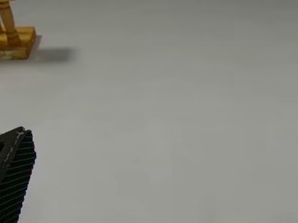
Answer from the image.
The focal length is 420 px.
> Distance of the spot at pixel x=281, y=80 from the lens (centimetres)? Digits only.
52.9
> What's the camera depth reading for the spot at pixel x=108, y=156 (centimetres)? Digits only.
40.2
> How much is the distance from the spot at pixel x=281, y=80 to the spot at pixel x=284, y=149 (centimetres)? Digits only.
13.7
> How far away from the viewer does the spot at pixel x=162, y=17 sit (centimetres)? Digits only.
68.5
